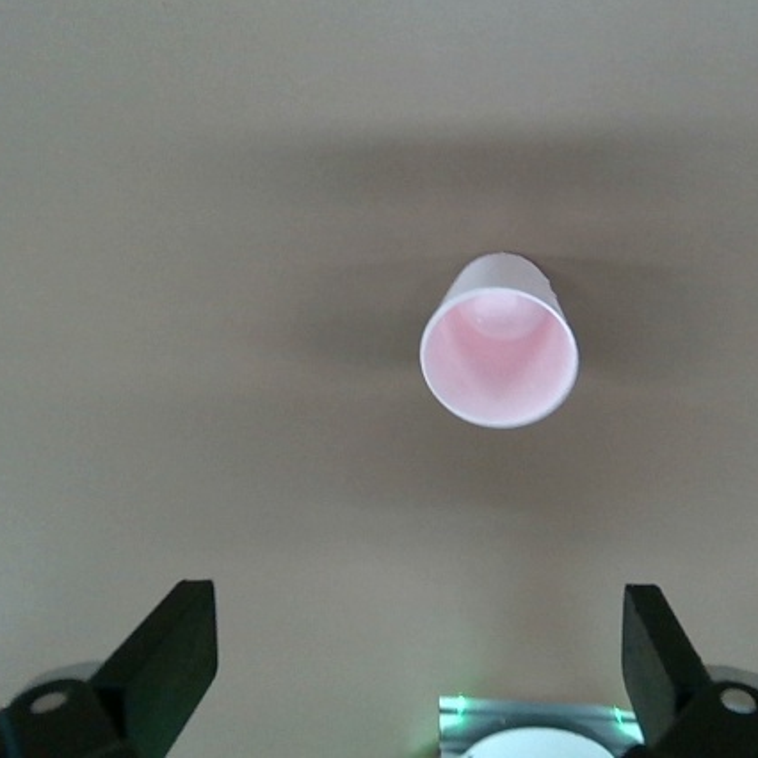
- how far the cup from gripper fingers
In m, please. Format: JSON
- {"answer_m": 0.257}
